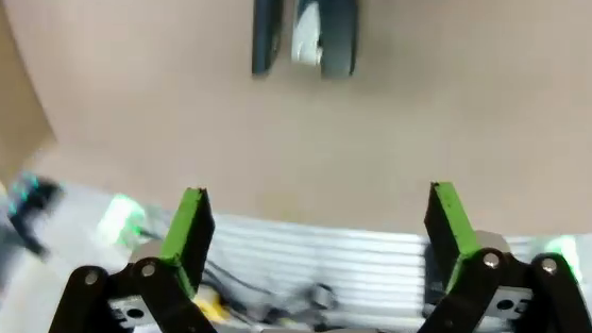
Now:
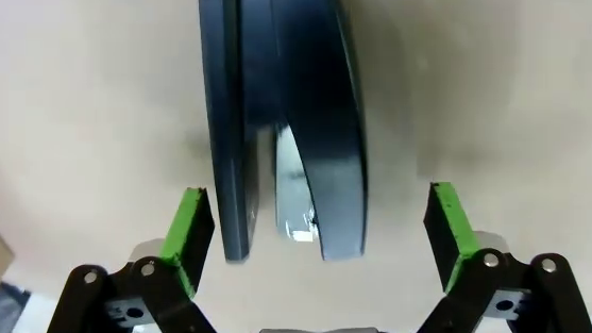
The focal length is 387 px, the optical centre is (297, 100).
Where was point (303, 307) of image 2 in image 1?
[305, 167]
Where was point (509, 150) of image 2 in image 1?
[463, 13]
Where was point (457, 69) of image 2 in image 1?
out of view
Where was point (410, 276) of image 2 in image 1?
[394, 133]
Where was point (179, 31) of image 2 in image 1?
out of view
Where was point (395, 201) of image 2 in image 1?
[379, 50]
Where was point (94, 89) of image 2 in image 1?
out of view
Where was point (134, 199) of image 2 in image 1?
[183, 50]
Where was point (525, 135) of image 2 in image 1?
[474, 2]
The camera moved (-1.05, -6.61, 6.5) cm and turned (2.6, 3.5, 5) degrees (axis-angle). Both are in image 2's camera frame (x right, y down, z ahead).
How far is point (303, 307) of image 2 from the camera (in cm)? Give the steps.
Match in image 1: (305, 167)
Lens distortion: too large to triangulate
Depth by eye ≈ 21.8 cm
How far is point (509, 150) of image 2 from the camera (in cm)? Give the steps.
Match in image 1: (463, 13)
Lens distortion: too large to triangulate
Depth by eye ≈ 13.9 cm
